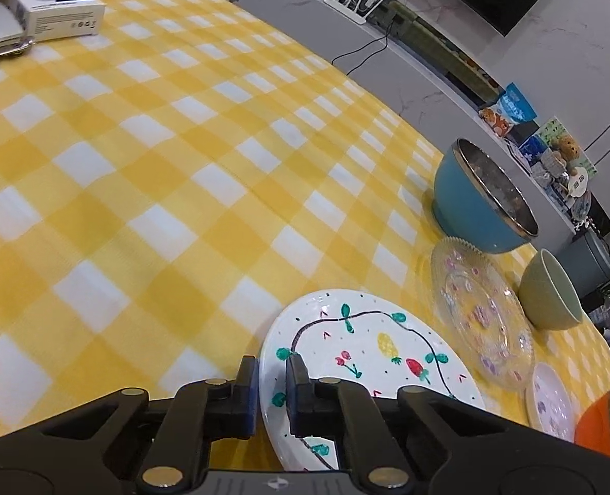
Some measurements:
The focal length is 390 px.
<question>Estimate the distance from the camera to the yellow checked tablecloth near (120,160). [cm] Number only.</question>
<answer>19.7</answer>
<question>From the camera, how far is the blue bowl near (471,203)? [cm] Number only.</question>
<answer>31.9</answer>
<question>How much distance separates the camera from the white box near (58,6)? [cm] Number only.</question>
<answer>20.9</answer>
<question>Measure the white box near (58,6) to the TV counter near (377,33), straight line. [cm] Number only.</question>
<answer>153.4</answer>
